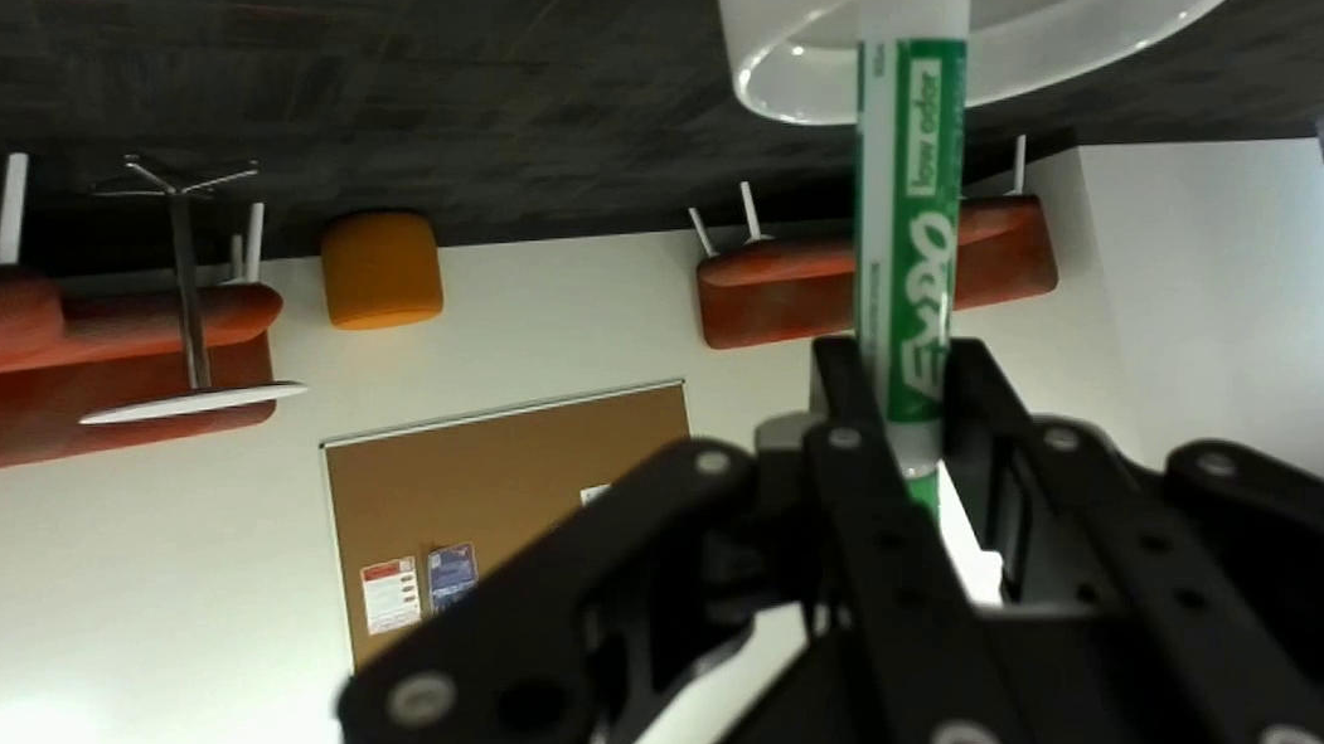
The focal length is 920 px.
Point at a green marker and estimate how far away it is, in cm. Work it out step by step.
Location: (911, 222)
Endpoints: (857, 232), (956, 236)
Apparent size = sqrt((956 - 857)^2 + (236 - 232)^2) = 99 px
Real size ≈ 1.6 cm
Distance = focal length * real size / apparent size = 920 * 1.6 / 99 = 14.9 cm
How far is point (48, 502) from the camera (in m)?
3.395
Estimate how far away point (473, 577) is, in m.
4.064
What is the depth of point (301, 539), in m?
3.764
